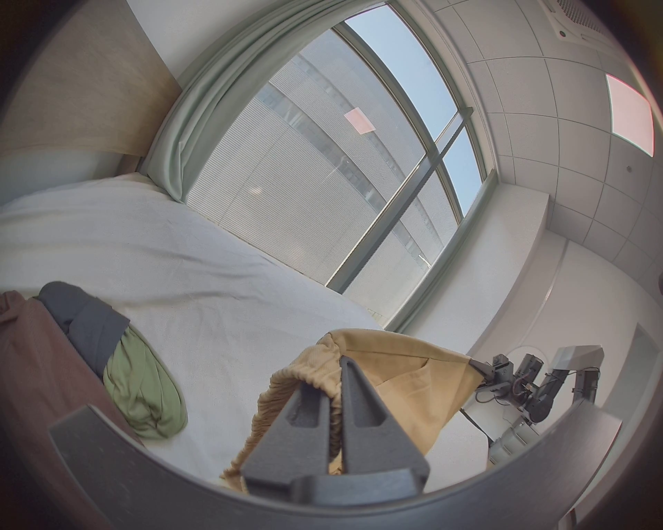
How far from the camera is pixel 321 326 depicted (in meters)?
0.720

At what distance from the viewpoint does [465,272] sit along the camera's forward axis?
1780 mm

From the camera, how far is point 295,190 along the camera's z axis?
115.8 cm

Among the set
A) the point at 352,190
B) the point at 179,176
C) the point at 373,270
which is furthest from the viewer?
the point at 373,270

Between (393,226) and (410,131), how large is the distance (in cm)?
91.6

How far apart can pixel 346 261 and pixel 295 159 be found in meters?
0.914

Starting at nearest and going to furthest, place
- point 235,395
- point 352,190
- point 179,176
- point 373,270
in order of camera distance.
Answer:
point 235,395
point 179,176
point 352,190
point 373,270

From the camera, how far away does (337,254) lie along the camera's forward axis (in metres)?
1.522

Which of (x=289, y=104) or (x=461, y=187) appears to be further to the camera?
(x=461, y=187)

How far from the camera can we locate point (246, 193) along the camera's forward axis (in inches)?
40.29

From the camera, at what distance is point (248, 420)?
21.4 centimetres

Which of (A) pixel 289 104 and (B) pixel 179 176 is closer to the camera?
(B) pixel 179 176

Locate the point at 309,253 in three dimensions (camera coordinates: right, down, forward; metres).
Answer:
(-0.171, -0.097, 1.398)

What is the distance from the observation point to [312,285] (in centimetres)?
118.1

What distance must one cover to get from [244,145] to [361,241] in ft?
3.793

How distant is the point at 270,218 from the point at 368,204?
812mm

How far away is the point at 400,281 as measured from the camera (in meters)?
1.900

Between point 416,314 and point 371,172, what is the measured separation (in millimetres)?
1637

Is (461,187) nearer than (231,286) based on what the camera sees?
No

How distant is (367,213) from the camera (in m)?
1.484

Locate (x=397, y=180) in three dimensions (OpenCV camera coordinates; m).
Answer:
(0.607, -0.769, 1.472)

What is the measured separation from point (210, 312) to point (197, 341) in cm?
9.7

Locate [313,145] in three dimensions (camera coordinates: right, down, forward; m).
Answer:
(-0.119, -0.810, 1.071)
